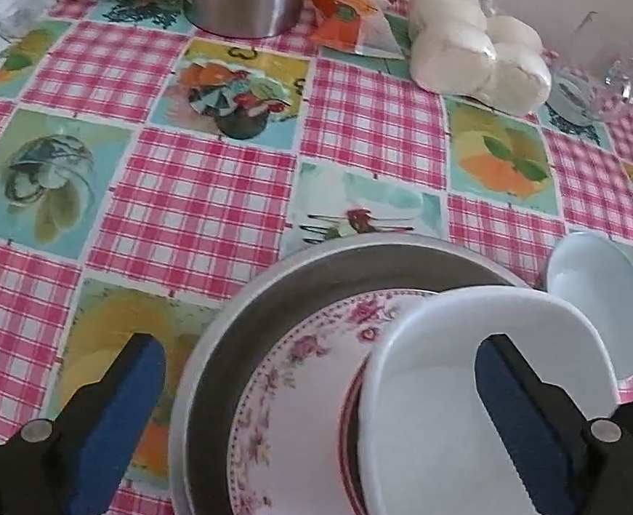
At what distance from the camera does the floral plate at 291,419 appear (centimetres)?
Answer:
Approximately 21.5 cm
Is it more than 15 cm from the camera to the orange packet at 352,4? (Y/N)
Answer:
Y
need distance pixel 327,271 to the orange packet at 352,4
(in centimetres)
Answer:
Approximately 28.2 cm
